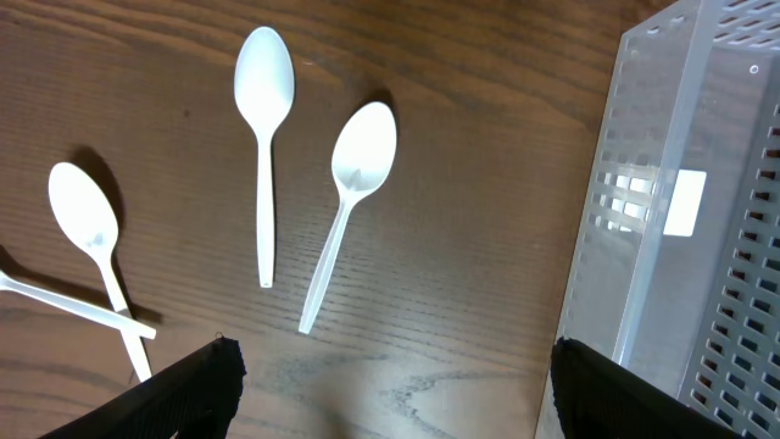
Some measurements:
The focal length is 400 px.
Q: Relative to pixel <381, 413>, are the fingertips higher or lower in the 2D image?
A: The fingertips are higher in the 2D image.
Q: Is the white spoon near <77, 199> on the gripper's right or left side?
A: Going by the photo, left.
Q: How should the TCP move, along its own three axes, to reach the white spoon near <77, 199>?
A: The gripper should go 8.0 in to the left, 1.0 in down and 6.3 in forward.
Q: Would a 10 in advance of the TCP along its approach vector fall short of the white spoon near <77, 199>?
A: No
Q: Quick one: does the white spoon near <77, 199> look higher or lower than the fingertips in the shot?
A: The white spoon near <77, 199> is higher in the shot.
